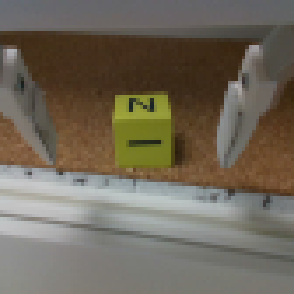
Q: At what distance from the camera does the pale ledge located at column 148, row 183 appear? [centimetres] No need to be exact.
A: 22
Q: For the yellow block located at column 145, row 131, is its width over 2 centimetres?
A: yes
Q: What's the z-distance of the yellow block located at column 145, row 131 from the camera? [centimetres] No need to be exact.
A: 21
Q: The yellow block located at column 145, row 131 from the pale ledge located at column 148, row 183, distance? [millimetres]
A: 32
